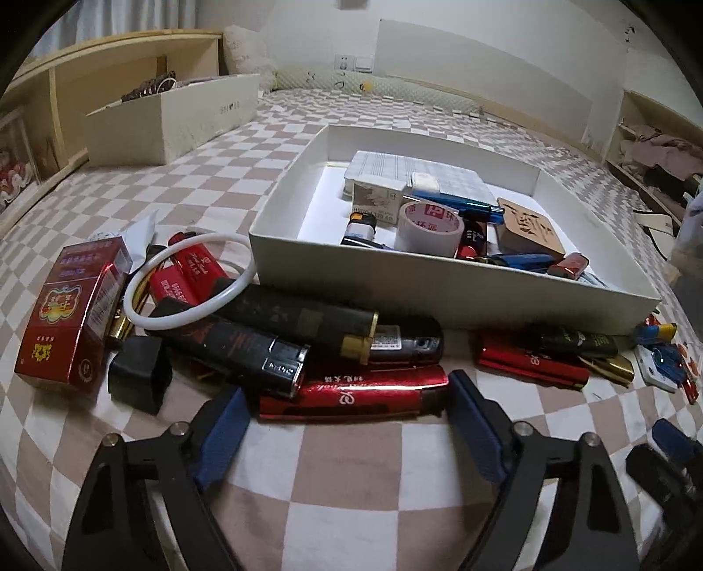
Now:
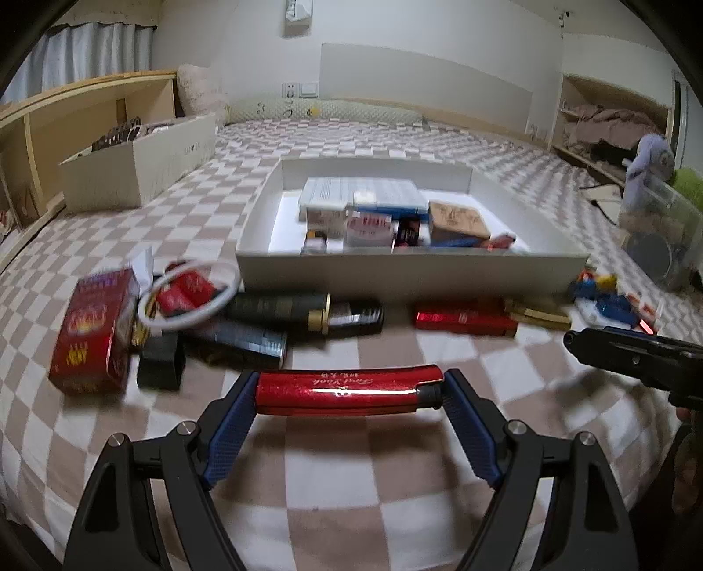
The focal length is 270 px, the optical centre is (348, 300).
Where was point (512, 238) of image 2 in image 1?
[586, 261]
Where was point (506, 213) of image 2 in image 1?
[576, 228]
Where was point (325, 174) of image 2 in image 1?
[377, 148]
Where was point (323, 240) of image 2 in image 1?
[371, 226]
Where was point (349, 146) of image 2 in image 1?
[404, 125]
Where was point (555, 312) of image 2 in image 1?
[620, 363]
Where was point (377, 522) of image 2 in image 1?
out of view
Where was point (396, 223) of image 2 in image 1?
[461, 219]
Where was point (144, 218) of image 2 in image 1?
[164, 176]
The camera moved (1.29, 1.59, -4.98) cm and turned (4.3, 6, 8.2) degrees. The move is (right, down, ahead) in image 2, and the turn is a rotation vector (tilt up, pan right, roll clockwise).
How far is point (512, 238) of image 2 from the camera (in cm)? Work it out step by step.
In image 1: (586, 261)
Lens distortion: too large to triangulate
Depth by eye ≈ 24.3 cm
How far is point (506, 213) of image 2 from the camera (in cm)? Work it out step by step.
In image 1: (576, 228)
Lens distortion: too large to triangulate
Depth by eye ≈ 31.7 cm
